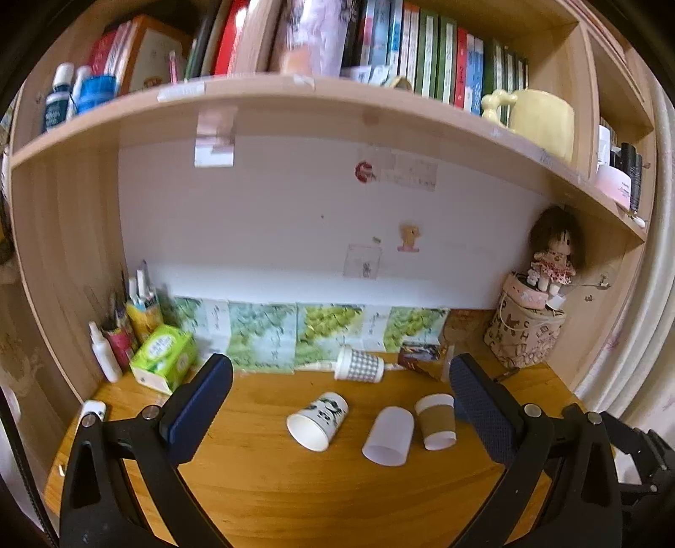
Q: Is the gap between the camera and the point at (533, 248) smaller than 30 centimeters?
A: No.
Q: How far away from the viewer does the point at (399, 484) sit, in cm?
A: ~30 centimeters.
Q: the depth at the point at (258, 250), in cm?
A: ~50 centimeters.
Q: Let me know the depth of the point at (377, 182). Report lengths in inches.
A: ~18 inches.
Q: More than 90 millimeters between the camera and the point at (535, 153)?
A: Yes.
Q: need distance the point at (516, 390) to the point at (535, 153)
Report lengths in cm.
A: ~55 centimeters.
